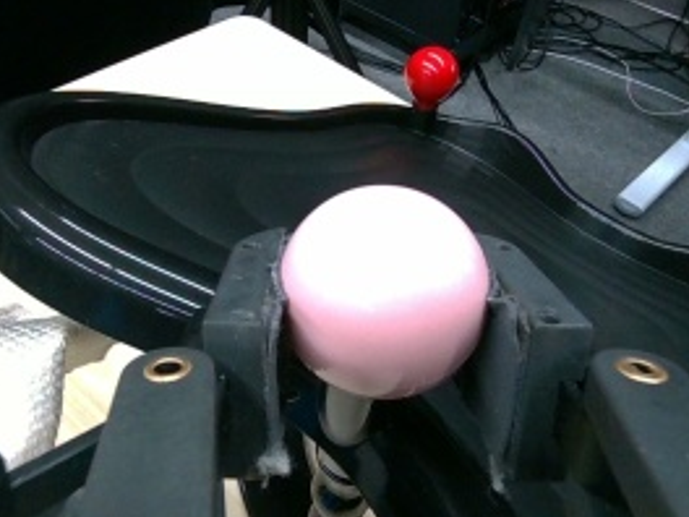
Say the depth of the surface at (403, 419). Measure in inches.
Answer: Roughly 4.0 in from the viewpoint.
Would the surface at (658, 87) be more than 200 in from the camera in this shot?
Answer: no
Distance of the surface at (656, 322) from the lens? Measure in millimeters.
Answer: Roughly 243 mm from the viewpoint.
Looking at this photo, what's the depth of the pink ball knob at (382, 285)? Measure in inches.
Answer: That's 3.0 in.
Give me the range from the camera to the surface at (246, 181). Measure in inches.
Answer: The camera is 8.1 in from the surface at (246, 181).
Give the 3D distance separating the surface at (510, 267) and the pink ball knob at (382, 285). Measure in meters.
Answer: It comes to 0.024 m.
